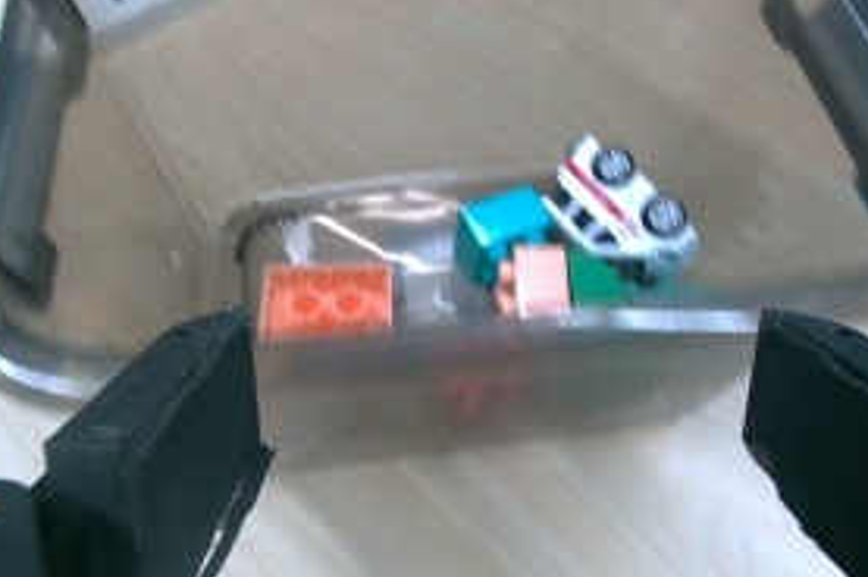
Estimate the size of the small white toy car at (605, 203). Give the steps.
Physical span ≈ 6.0 cm
Edge pixels: (564, 162), (673, 270)
Apparent span = sqrt((673 - 564)^2 + (270 - 162)^2) = 153 px
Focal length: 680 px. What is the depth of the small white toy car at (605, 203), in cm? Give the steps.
Distance from the camera = focal length * physical span / apparent span = 680 * 6.0 / 153 = 26.7 cm
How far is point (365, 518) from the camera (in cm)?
24.3
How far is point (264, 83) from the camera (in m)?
0.34
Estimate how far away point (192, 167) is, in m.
0.32
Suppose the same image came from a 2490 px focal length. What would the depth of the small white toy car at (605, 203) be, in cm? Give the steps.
Distance from the camera = focal length * physical span / apparent span = 2490 * 6.0 / 153 = 97.6 cm
